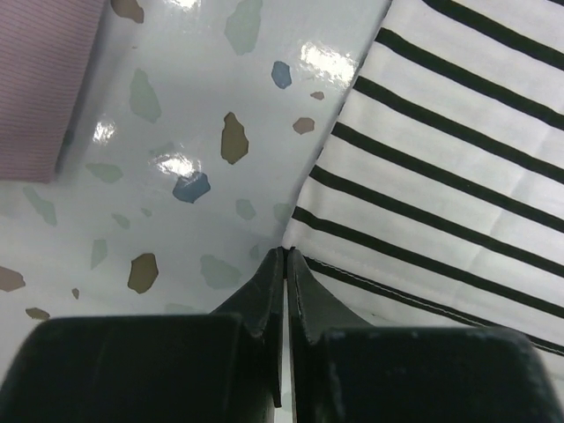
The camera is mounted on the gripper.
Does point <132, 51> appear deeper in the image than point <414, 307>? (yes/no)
no
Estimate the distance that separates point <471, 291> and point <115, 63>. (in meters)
0.178
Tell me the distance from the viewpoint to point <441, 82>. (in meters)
0.134
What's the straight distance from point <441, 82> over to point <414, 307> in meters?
0.099
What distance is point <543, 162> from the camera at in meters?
0.145
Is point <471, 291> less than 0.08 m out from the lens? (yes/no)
no
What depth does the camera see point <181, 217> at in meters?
0.146
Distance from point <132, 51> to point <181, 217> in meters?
0.065
